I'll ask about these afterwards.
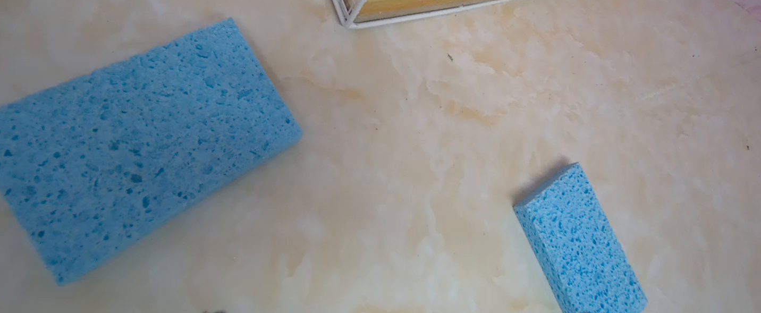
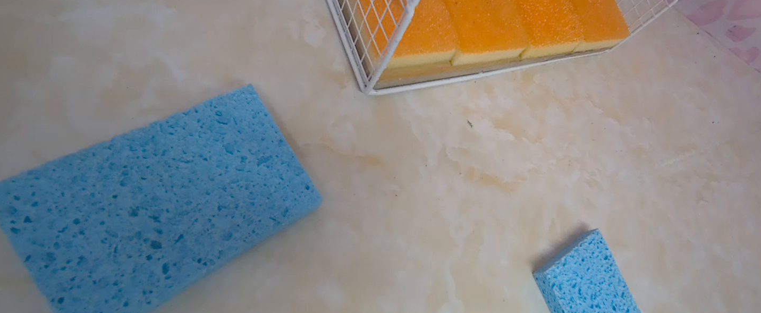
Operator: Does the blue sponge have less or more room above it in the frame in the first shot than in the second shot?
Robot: less
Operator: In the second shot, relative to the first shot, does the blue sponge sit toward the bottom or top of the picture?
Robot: bottom
